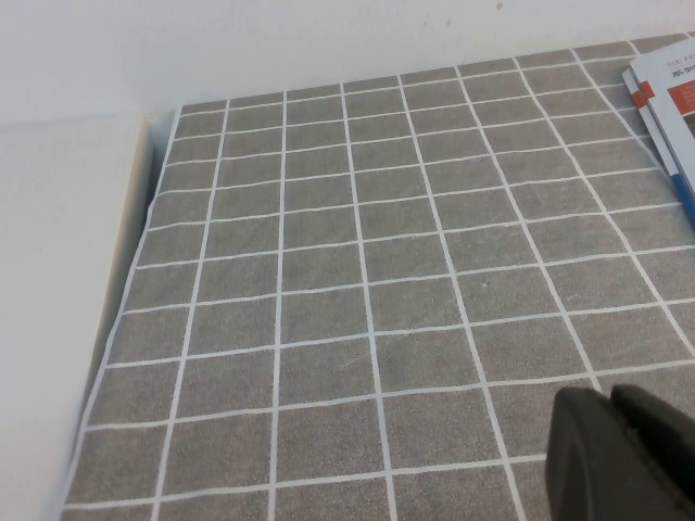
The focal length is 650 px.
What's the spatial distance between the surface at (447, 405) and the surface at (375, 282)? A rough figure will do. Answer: about 95 mm
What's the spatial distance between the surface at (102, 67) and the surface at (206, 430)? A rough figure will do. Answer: about 367 mm
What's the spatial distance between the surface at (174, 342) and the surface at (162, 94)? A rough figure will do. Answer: about 294 mm
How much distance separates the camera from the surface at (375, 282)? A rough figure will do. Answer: about 380 mm
